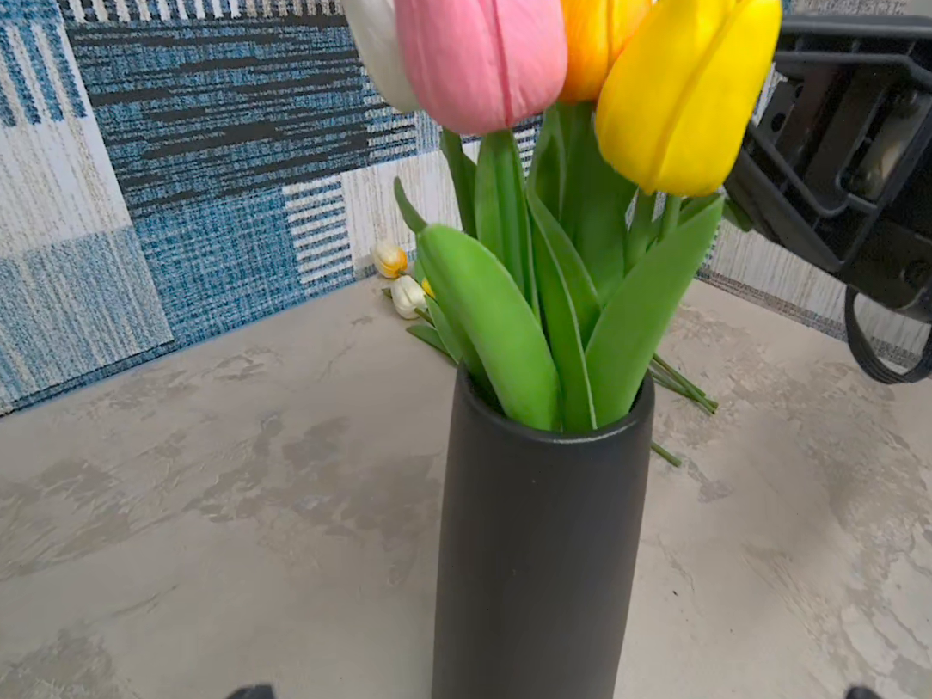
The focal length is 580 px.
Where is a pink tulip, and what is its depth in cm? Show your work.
Position in the image: (477, 0)
Opposite edges: (395, 17), (559, 0)
Apparent size = sqrt((559 - 395)^2 + (17 - 0)^2) = 165 px
Physical size ≈ 3.4 cm
Depth = focal length * physical size / apparent size = 580 * 3.4 / 165 = 12.0 cm
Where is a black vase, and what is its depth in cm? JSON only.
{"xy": [546, 494], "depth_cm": 18.4}
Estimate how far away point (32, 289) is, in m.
0.478
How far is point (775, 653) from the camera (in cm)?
36.3
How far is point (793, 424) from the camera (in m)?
0.543
